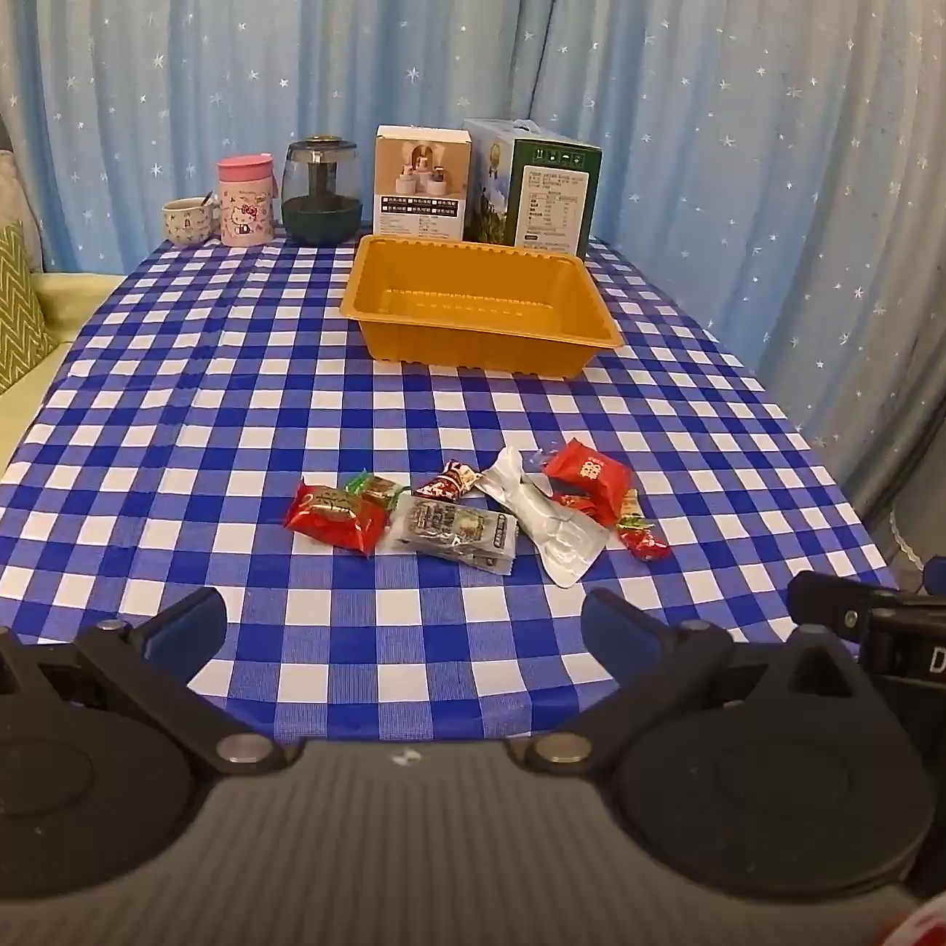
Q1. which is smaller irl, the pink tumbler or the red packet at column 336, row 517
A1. red packet

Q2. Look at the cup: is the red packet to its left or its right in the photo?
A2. right

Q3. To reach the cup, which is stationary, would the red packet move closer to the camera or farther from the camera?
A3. farther

